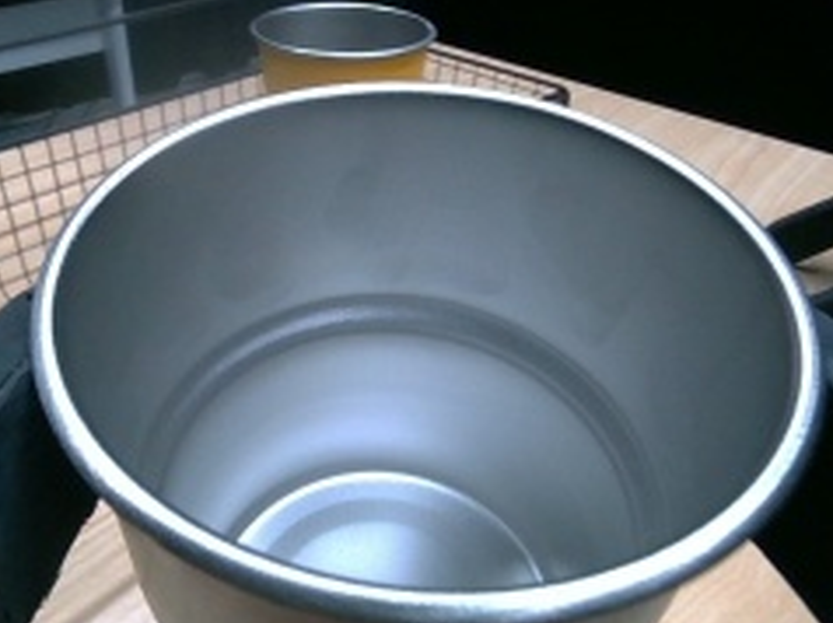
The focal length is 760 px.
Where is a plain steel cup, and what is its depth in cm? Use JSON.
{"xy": [428, 344], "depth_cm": 12.0}
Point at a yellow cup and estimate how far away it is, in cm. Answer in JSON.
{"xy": [351, 29], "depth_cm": 39.0}
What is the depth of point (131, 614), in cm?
23.2
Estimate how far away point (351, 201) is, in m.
0.103
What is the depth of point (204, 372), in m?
0.103
